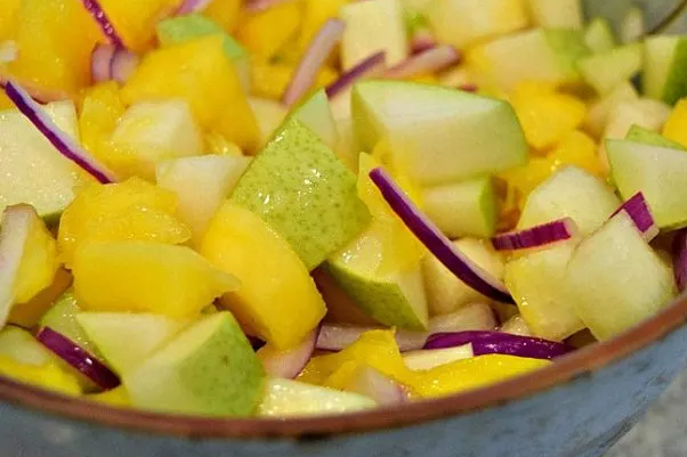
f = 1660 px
Prompt: Roughly how long would you say the green pear chunk near (438, 129) is? [centimetres]
Response: 3.1 centimetres

Prompt: Roughly how long would you say the yellow mango chunk near (146, 278) is? [centimetres]
Response: 2.4 centimetres

Prompt: Quick one: is the green pear chunk near (438, 129) under 0.7 centimetres wide? Yes or no?
Response: no

Prompt: Tell me how wide the sliced red onion near (500, 344) is. [centimetres]
Response: 0.4 centimetres

